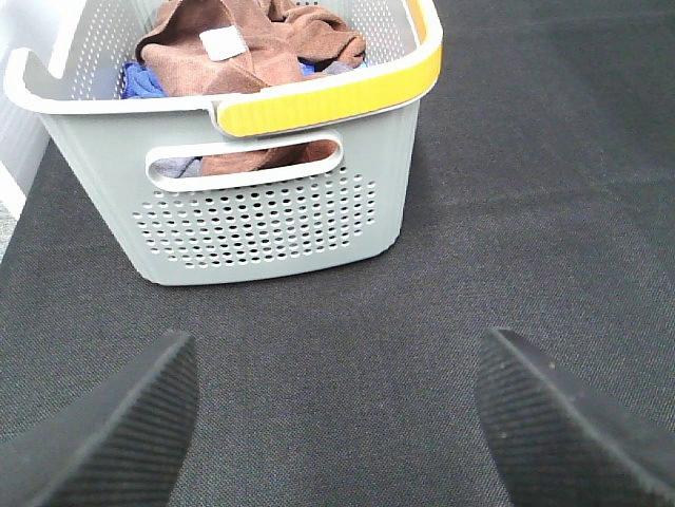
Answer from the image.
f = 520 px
I'd like the distance from the camera to the grey perforated basket seen at (273, 217). Reply in plain English.
Answer:
The distance between the lens and the grey perforated basket seen at (273, 217) is 36.9 cm.
What's nearer the camera in this picture, the reddish-brown towel seen at (248, 48) or the spot at (201, 129)? Reply in plain English.
Answer:
Comparing the reddish-brown towel seen at (248, 48) and the spot at (201, 129), the smaller distance from the camera belongs to the spot at (201, 129).
How far apart, point to point, are the reddish-brown towel seen at (248, 48) and the grey perforated basket seen at (273, 217)? Reply in plain English.
Answer:
The reddish-brown towel seen at (248, 48) and the grey perforated basket seen at (273, 217) are 21.8 cm apart.
For the spot at (367, 170) and the spot at (54, 461), how much farther from the camera is the first? Reply in plain English.
Answer:
Seen from the camera, the spot at (367, 170) lies further off than the spot at (54, 461) by about 28.6 cm.
